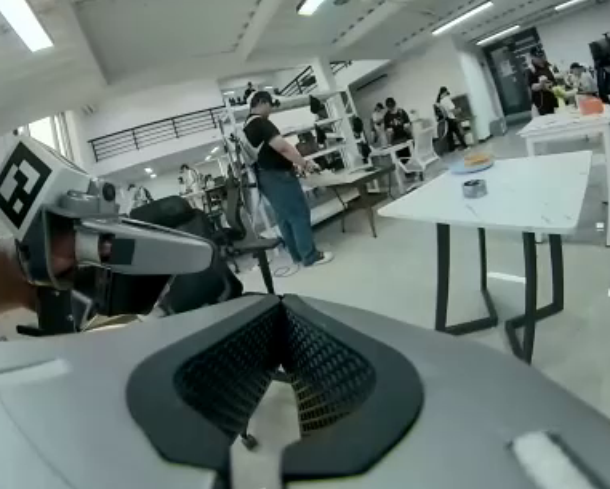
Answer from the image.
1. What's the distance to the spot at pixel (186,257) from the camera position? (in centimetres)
roughly 17.9 cm
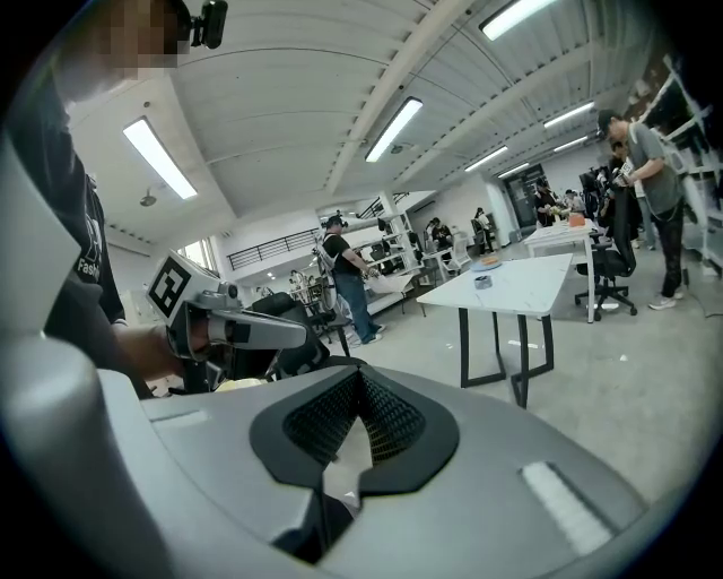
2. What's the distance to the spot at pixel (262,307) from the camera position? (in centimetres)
roughly 125.7 cm
